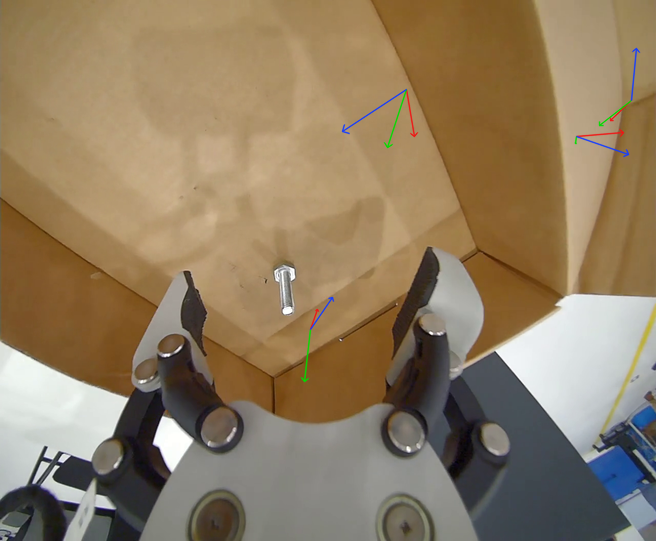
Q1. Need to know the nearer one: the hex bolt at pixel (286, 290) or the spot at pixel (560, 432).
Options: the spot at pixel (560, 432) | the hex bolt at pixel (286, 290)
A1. the hex bolt at pixel (286, 290)

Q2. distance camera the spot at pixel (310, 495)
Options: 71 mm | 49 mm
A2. 49 mm

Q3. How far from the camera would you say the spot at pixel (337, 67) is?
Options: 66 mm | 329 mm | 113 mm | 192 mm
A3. 113 mm

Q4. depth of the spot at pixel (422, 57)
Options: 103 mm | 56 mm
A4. 103 mm

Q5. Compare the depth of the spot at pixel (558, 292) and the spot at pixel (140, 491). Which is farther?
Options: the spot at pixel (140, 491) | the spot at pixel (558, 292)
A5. the spot at pixel (558, 292)

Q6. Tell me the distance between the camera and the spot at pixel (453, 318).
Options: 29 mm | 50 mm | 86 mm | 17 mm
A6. 86 mm

